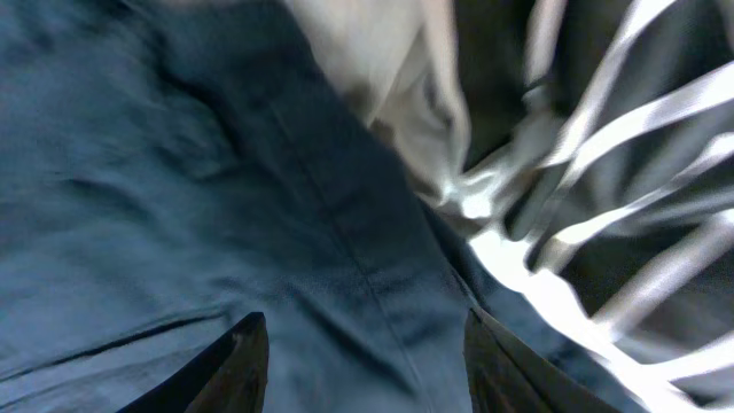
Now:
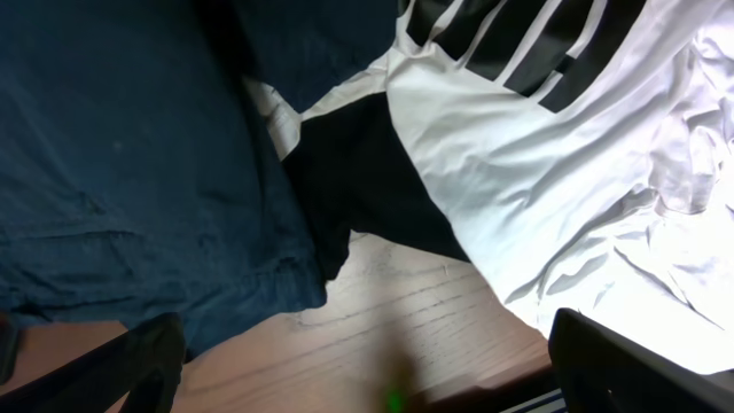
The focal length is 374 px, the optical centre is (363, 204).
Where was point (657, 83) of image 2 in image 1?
out of view
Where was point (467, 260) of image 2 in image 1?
out of view
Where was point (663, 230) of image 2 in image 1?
out of view
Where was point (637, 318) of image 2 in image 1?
out of view
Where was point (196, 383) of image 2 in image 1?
out of view
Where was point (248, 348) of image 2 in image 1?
out of view
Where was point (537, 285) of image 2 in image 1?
out of view
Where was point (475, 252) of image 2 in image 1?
out of view
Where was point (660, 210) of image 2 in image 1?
out of view
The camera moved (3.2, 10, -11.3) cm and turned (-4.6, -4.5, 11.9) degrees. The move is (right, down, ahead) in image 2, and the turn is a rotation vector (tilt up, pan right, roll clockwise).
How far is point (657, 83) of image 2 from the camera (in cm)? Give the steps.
Same point in image 1: out of view, so can't triangulate
Estimated depth ≈ 23.6 cm
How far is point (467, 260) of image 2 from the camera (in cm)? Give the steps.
Same point in image 1: out of view, so can't triangulate
Estimated depth ≈ 31.6 cm
